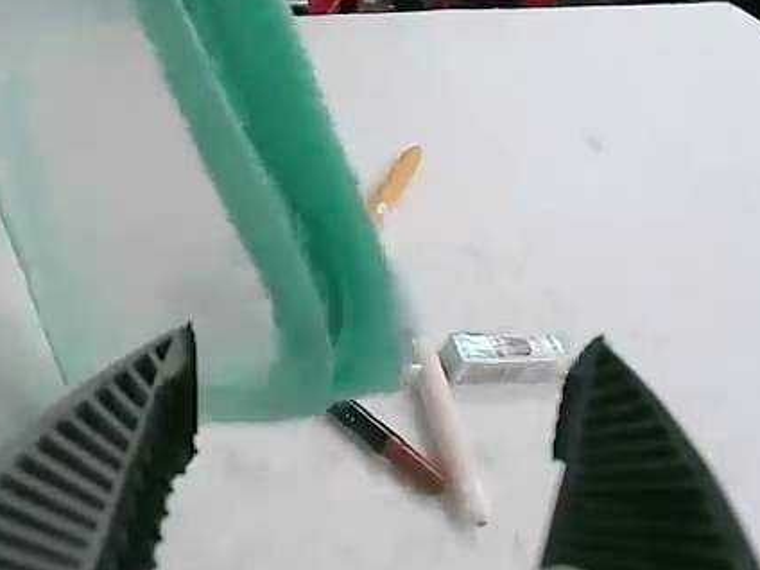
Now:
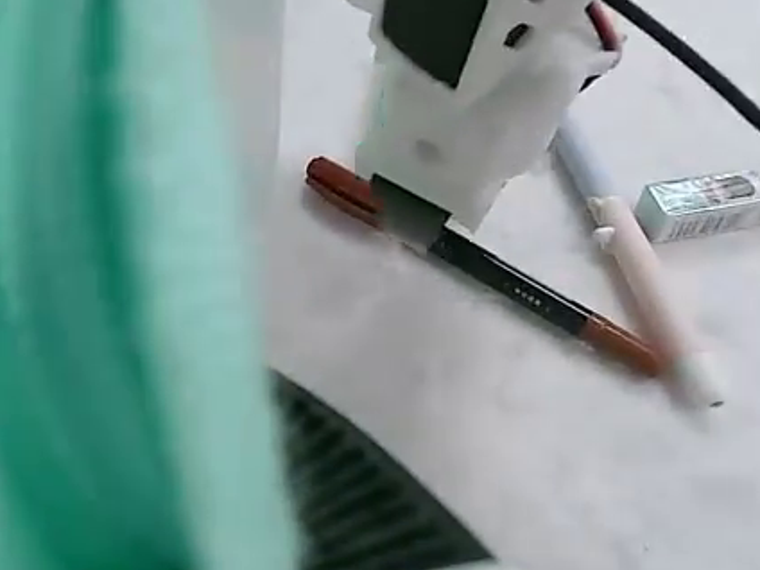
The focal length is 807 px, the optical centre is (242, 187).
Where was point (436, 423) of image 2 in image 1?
[255, 515]
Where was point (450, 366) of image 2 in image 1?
[274, 466]
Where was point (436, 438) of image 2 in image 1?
[254, 527]
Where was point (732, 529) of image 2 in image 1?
out of view
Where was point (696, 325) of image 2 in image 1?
[474, 455]
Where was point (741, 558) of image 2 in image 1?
out of view
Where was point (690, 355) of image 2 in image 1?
[466, 480]
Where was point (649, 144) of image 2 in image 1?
[458, 300]
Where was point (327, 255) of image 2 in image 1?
hidden
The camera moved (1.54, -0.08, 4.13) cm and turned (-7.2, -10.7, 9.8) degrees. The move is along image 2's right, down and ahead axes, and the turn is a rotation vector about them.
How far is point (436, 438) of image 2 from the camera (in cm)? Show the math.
Match in image 1: (254, 527)
Lens distortion: small
With the camera's turn undone = (254, 527) rotated by (7.2, 10.7, -9.8) degrees = (451, 401)
Parallax in y = 401 − 438 = -37 px
Pixels from centre = 401 − 187 = 214 px
Depth = (focal length × move down − pixels from centre × move ahead) ÷ parallax = (807 × (-0.08) − 214 × 4.13) ÷ (-37) = (-64.56 − 883.82) ÷ (-37) = -948.38 ÷ (-37) = 25.6 cm
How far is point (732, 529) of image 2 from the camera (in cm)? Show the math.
Match in image 1: out of view, so can't triangulate
Depth by eye ≈ 22.4 cm
